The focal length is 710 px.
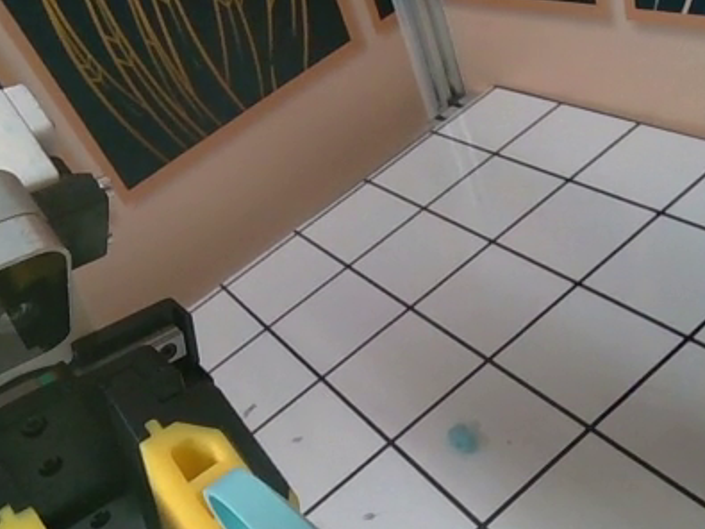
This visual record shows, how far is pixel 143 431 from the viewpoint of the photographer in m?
0.17

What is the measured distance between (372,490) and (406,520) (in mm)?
37

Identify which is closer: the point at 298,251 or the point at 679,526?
the point at 679,526

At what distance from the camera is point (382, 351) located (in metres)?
0.59

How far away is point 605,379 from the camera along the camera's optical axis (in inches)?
19.53

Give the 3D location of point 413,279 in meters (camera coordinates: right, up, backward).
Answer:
(0.055, -0.015, -0.648)

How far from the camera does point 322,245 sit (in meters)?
0.74

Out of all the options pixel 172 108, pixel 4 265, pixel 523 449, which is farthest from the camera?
pixel 172 108

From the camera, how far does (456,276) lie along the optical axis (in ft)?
2.07

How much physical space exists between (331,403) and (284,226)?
0.916 feet

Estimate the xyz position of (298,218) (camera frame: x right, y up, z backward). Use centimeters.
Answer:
(-6.0, 5.0, -79.6)

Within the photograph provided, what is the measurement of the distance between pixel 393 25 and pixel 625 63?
0.29 meters

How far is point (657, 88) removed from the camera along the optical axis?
67.1 centimetres

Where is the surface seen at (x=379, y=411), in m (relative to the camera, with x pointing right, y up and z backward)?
(0.021, -0.115, -0.544)

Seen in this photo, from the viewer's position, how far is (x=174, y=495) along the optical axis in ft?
0.54

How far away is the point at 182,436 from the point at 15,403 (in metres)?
0.04

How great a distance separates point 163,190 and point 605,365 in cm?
48.4

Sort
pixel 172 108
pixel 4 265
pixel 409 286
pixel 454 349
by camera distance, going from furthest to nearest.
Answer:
1. pixel 172 108
2. pixel 409 286
3. pixel 454 349
4. pixel 4 265

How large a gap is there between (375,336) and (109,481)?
0.43 meters

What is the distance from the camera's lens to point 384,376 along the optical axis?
571 mm

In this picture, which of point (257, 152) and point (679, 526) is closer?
point (679, 526)

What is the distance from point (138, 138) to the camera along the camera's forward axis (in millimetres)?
728
